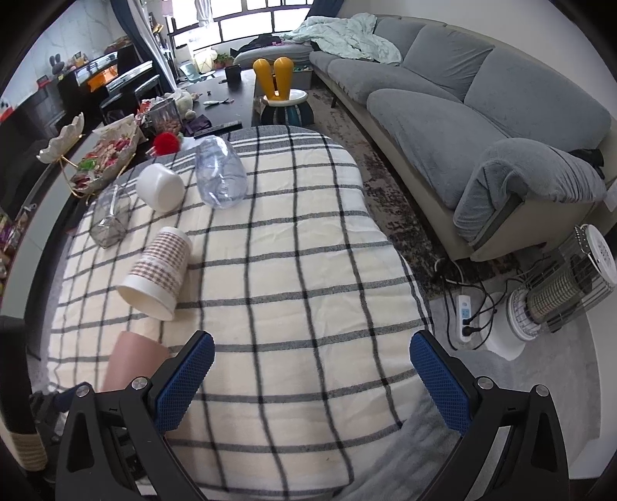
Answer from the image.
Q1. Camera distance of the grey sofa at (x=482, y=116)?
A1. about 30.1 inches

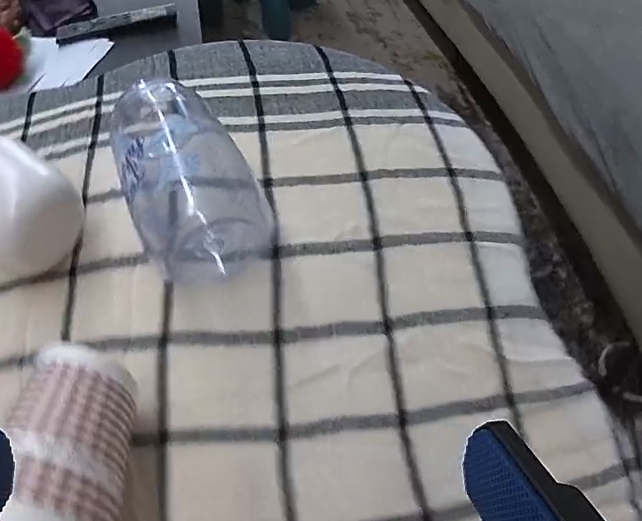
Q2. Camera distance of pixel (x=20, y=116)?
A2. about 15.2 inches

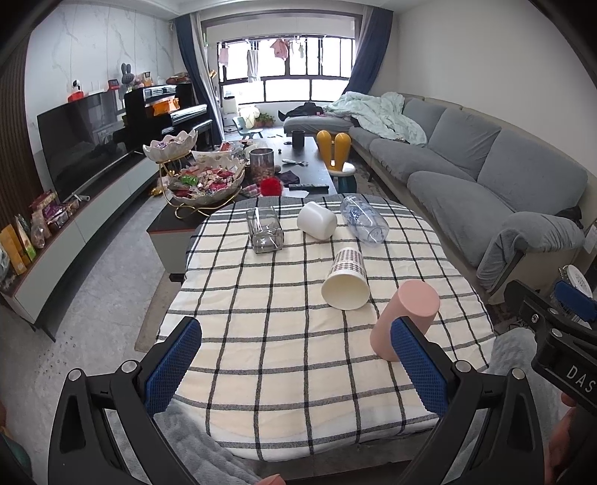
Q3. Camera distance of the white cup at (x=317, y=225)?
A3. about 18.2 inches

